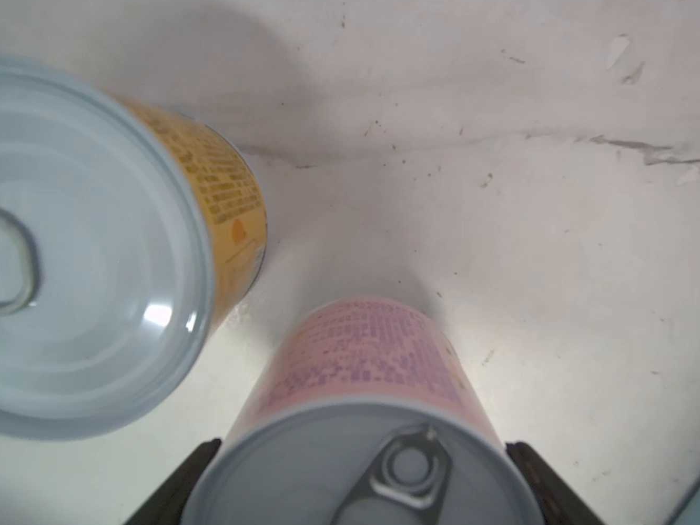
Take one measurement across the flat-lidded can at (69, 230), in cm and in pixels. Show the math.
True size ~ 7.3 cm
Edges: (69, 76), (69, 437)
Size in pixels = 437 - 76 = 361 px
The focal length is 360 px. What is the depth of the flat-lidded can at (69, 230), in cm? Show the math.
Depth = focal length * true size / size in pixels = 360 * 7.3 / 361 = 7.3 cm
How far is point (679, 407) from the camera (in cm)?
16.1
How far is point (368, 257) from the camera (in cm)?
13.7
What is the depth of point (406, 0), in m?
0.12
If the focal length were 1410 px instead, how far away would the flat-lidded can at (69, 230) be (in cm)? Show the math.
Depth = focal length * true size / size in pixels = 1410 * 7.3 / 361 = 28.5 cm
